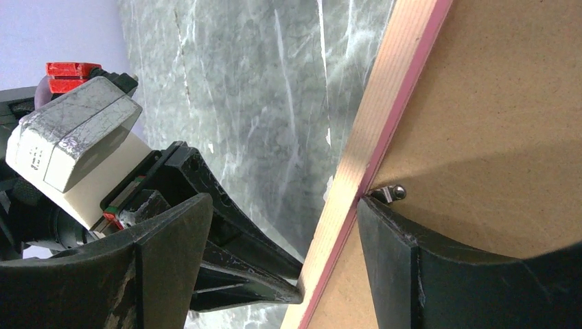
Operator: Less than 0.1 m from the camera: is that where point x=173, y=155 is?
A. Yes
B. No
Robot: B
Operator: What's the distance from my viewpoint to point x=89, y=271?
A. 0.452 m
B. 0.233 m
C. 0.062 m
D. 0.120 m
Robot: C
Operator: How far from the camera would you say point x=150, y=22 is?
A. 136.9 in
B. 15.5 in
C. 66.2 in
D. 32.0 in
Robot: B
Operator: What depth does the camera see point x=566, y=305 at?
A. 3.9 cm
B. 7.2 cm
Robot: A
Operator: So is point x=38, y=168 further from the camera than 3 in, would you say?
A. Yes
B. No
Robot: A
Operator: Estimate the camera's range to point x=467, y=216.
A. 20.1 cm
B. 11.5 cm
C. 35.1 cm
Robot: B
